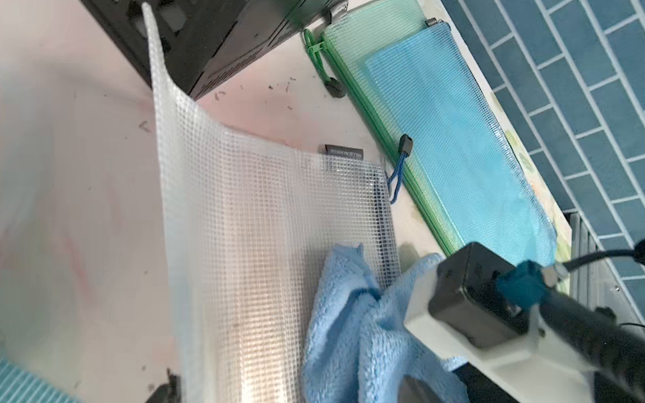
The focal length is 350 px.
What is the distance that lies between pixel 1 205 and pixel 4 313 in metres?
0.040

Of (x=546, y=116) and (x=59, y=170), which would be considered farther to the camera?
(x=546, y=116)

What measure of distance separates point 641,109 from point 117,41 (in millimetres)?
690

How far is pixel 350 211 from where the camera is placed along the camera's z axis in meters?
0.265

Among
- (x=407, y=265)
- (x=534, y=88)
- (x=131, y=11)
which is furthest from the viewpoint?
(x=534, y=88)

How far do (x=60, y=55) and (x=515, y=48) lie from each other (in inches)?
24.68

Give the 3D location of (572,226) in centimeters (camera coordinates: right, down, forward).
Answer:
(41.7, 3.8, 63.2)

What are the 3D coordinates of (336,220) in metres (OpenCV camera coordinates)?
(0.008, 0.013, 0.252)

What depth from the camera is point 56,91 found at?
0.153 m

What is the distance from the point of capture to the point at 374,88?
0.317 m

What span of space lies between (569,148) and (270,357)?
2.128ft

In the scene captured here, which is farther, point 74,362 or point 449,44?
point 449,44

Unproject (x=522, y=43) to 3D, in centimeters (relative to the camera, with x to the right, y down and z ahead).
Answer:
(31.1, -23.3, 57.3)

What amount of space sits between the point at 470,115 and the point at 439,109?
0.258ft

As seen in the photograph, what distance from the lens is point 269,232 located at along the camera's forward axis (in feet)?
0.696

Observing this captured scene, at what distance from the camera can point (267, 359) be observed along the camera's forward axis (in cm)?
19.1

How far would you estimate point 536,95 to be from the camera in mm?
607

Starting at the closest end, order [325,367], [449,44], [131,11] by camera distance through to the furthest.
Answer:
[131,11] < [325,367] < [449,44]

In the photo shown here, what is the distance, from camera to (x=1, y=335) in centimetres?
12.3

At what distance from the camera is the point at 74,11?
0.549ft

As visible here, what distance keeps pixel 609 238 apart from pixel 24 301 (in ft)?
2.786

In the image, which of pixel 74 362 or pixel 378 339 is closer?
pixel 74 362

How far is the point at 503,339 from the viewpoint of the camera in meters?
0.155
